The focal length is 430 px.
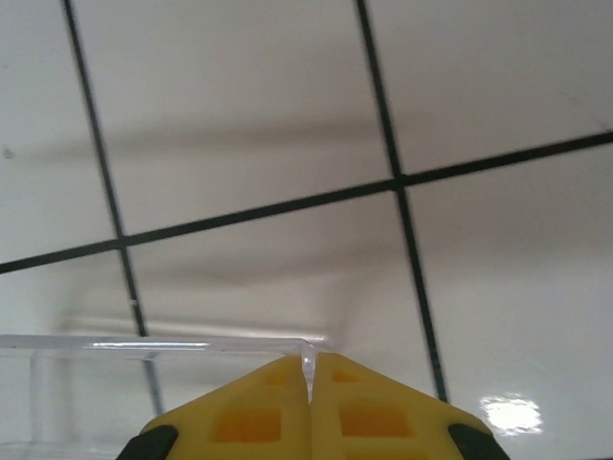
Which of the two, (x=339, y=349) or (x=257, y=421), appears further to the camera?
(x=339, y=349)

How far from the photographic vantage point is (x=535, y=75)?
0.130 m

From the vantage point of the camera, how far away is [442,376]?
142 millimetres

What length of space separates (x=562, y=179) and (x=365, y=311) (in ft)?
0.240

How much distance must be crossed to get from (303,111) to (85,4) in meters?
0.087

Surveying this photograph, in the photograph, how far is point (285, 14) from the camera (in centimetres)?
13.8

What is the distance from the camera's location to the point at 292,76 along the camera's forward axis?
0.140 meters

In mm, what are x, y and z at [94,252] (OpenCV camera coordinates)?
(-78, 8, 156)

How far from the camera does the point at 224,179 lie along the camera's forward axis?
0.480 feet

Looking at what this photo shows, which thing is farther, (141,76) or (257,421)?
(141,76)

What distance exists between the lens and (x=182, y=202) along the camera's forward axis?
0.490ft

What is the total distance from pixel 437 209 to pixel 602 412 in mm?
81

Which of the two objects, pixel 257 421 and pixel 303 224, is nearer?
pixel 257 421

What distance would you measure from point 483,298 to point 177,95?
4.80 inches

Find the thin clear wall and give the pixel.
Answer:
(128, 342)

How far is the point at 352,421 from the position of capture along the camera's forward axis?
0.071m

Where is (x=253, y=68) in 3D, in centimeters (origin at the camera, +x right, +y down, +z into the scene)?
(-1.8, -5.4, 14.2)

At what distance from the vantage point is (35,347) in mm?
163
